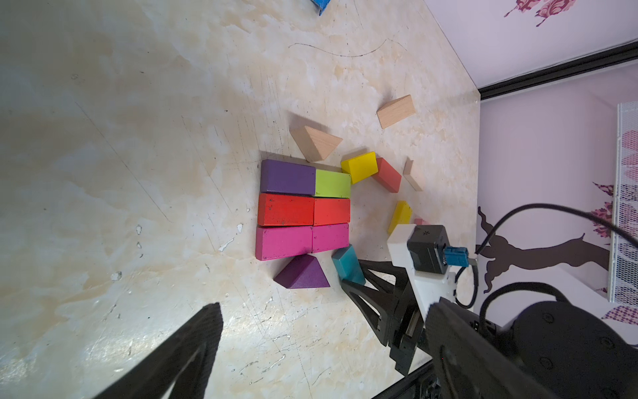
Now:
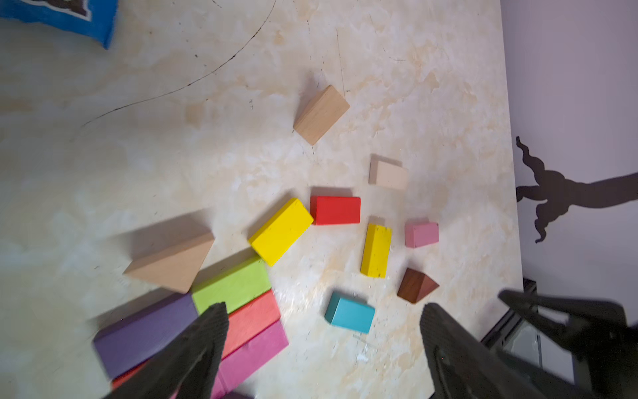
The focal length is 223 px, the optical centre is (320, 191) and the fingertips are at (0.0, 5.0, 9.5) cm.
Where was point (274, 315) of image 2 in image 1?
[346, 218]
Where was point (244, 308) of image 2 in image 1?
[335, 199]
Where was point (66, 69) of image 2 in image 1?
[299, 13]
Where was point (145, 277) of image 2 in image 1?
[298, 142]
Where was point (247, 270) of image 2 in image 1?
[342, 176]
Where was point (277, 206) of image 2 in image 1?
[358, 152]
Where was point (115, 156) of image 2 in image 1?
[301, 68]
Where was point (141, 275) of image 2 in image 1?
[297, 138]
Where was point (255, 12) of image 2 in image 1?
[375, 41]
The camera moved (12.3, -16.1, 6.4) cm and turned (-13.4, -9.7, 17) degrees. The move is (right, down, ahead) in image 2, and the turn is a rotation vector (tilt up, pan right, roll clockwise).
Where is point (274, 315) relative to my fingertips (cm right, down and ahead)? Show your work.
In image 1: (346, 218)
Lens distortion: small
Corrected for the turn = (346, 218) rotated by (13.4, 9.7, -17) degrees = (384, 151)
Parallax in y = 151 − 315 = -164 px
Pixels from centre = 151 − 191 = -40 px
Depth = (focal length × move down − pixels from centre × move ahead) ÷ parallax = (223 × (-16.1) − (-40) × 6.4) ÷ (-164) = (-3590.3 − (-256)) ÷ (-164) = -3334.3 ÷ (-164) = 20.3 cm
Right of the camera ≈ -4.2 cm
Down from the camera ≈ 10.6 cm
From the fingertips = (right, down, depth) − fingertips = (-4.2, 10.6, 20.3) − (0.0, 5.0, 9.5) = (-4.2, 5.6, 10.8) cm
Between the fingers? no
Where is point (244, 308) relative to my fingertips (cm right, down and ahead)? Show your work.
In image 1: (335, 199)
Lens distortion: small
Corrected for the turn = (335, 199) rotated by (13.4, 9.7, -17) degrees = (368, 136)
Parallax in y = 136 − 308 = -172 px
Pixels from centre = 136 − 191 = -55 px
Depth = (focal length × move down − pixels from centre × move ahead) ÷ parallax = (223 × (-16.1) − (-55) × 6.4) ÷ (-172) = (-3590.3 − (-352)) ÷ (-172) = -3238.3 ÷ (-172) = 18.8 cm
Right of the camera ≈ -6.5 cm
Down from the camera ≈ 9.3 cm
From the fingertips = (right, down, depth) − fingertips = (-6.5, 9.3, 18.8) − (0.0, 5.0, 9.5) = (-6.5, 4.3, 9.3) cm
Between the fingers? no
